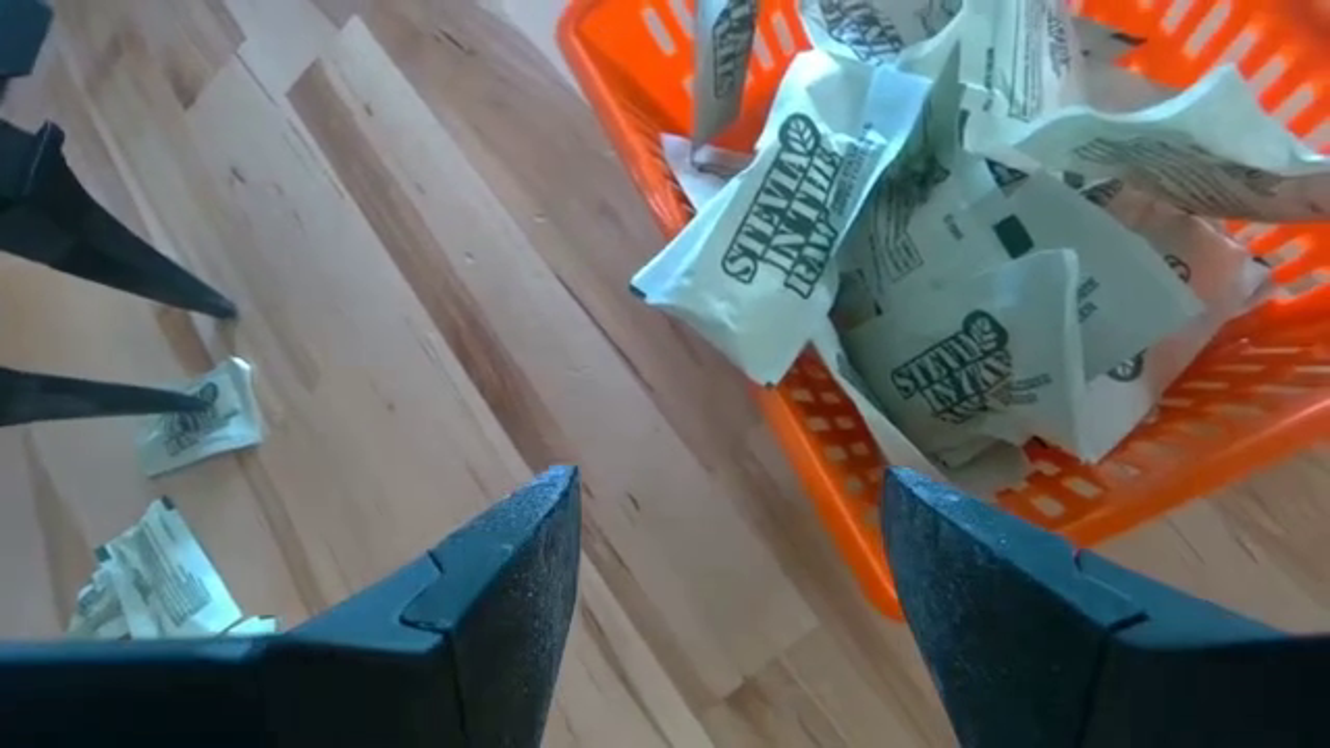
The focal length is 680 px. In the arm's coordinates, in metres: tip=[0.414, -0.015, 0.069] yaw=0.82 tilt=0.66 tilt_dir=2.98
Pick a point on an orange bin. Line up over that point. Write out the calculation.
Orange bin: at (1243, 412)
Spot straight below the gripper: (831, 494)
Error right in the image ≈ 0.078 m
Error up in the image ≈ 0.014 m
Image right, in the arm's axes = (cos(yaw), sin(yaw)) = (cos(0.82), sin(0.82)) = (0.682, 0.731)
Image up, in the arm's axes = (-sin(yaw), cos(yaw)) = (-0.731, 0.682)
Move = error right * image right + error up * image up = 0.078 * (0.682, 0.731) + 0.014 * (-0.731, 0.682) = (0.043, 0.067) m
Target = tip + move = (0.414, -0.015) + (0.043, 0.067) = (0.457, 0.052) m
Distance to move = sqrt(0.043^2 + 0.067^2) = 0.080 m
Lined up before moving (within 0.02 m)? 0.080 >= 0.02, so no
